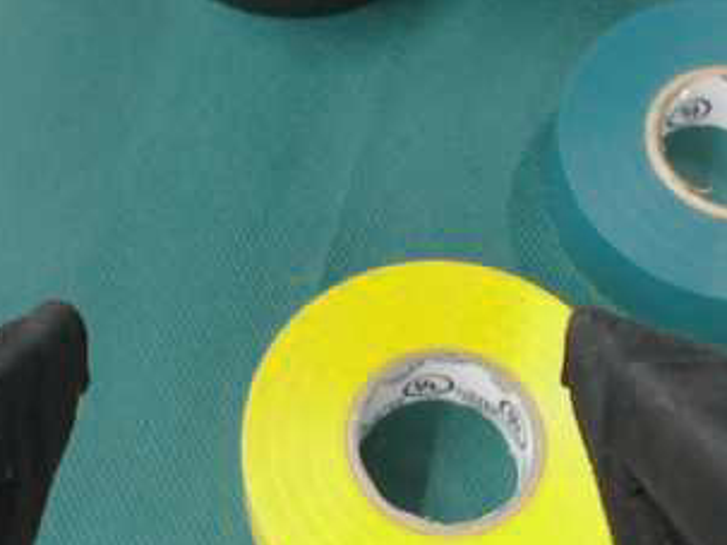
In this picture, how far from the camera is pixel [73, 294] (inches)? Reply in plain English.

Looking through the camera, pixel [73, 294] is about 12 inches away.

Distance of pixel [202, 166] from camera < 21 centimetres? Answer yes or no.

No

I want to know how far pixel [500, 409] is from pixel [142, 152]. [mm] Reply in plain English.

From pixel [500, 409] to pixel [142, 152] it is 97 millimetres.

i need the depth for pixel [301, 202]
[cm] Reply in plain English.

Seen from the camera, pixel [301, 202] lies at a depth of 33 centimetres.

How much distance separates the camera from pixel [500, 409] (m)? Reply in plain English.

Pixel [500, 409] has a depth from the camera of 0.30 metres.

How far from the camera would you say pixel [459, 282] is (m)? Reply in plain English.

From where the picture was taken, pixel [459, 282] is about 0.30 metres away.

